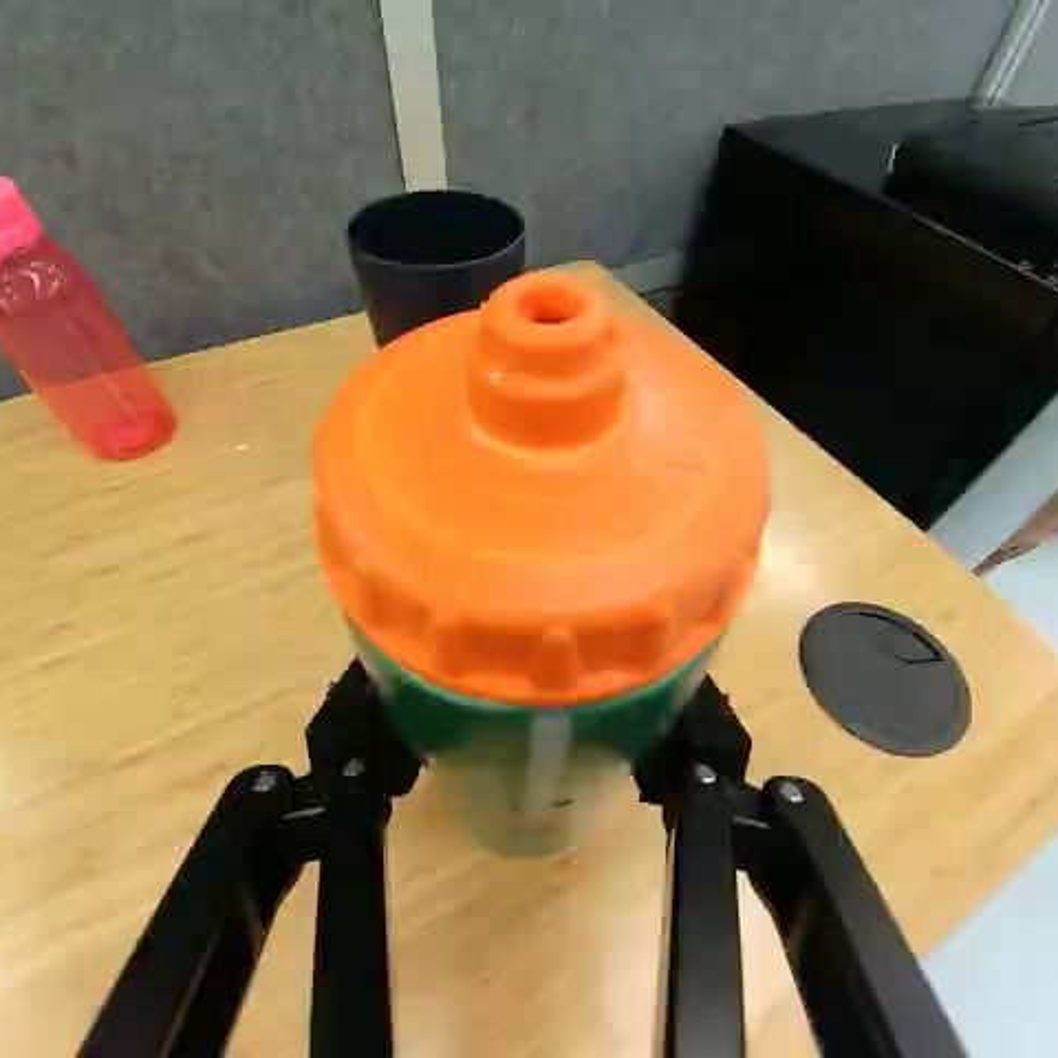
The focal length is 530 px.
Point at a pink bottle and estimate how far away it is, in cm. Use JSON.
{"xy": [49, 318], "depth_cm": 30.7}
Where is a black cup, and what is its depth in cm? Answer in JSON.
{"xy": [430, 236], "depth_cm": 29.0}
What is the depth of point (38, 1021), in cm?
20.3
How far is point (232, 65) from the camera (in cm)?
36.7
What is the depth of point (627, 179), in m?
0.572
